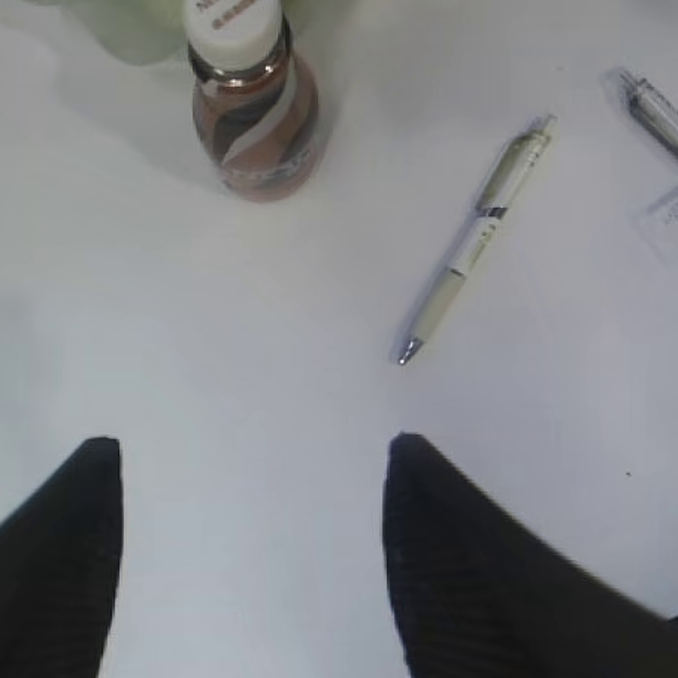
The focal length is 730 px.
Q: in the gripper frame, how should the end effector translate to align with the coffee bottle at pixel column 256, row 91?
3 mm right / 46 mm up
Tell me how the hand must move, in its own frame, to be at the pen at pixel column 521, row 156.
139 mm right / 4 mm up / 275 mm forward
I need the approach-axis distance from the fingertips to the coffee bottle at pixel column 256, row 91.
176 mm
